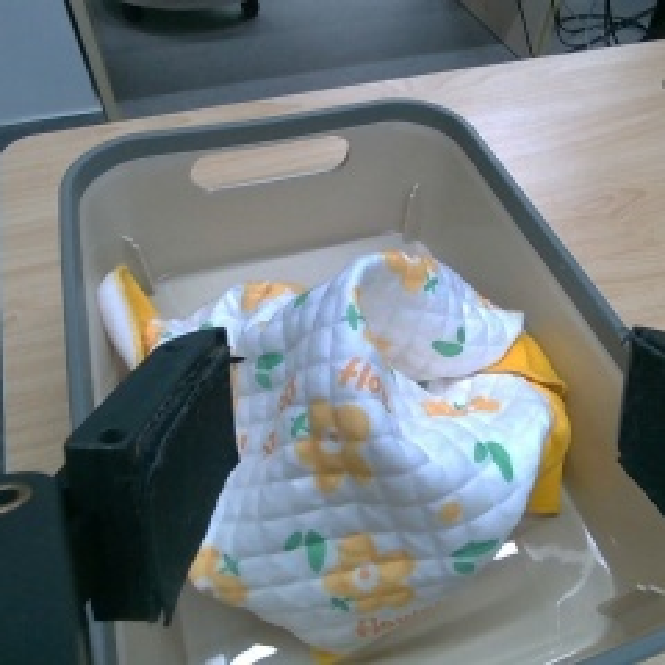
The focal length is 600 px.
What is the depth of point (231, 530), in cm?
19.3
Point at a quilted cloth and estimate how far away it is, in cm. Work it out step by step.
Position in the image: (372, 508)
Opposite edges: (339, 276), (390, 627)
Size in the image = √((390 − 339)² + (627 − 276)²) = 355 px
Real size ≈ 11.7 cm
Depth = focal length × real size / size in the image = 600 × 11.7 / 355 = 19.8 cm
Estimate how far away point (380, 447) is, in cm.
17.1
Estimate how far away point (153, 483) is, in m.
0.07
